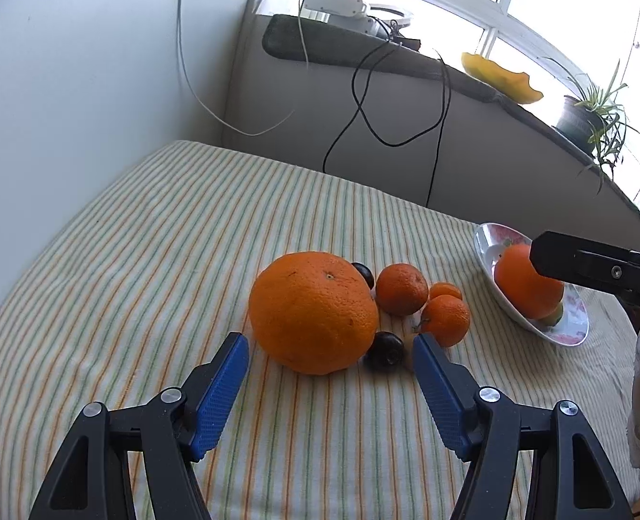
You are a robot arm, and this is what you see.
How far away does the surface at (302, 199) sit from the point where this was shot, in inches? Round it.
12 inches
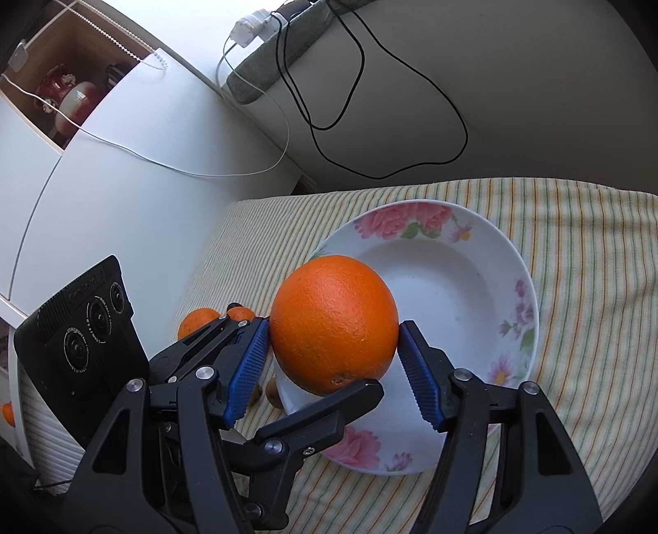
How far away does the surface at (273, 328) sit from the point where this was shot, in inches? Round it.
4 inches
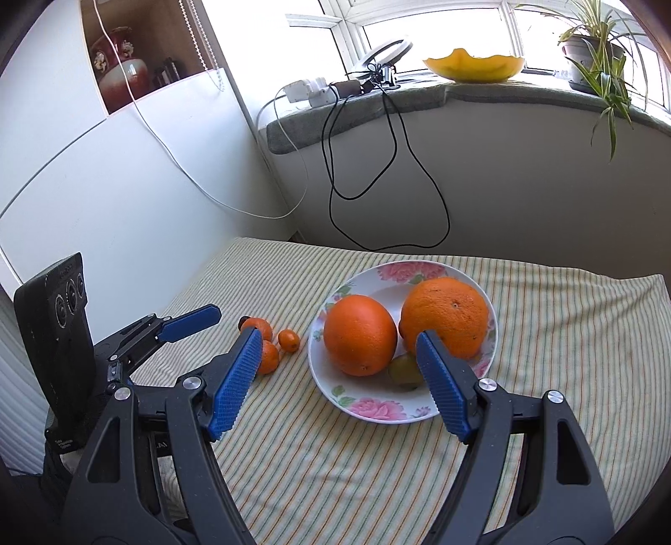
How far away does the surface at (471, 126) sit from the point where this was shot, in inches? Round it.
13 inches
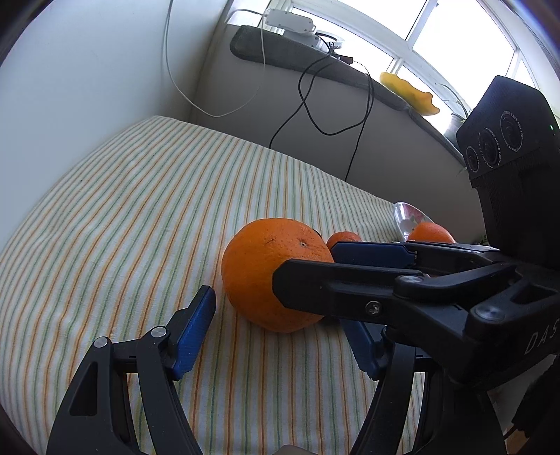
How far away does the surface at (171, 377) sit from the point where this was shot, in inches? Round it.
2 inches
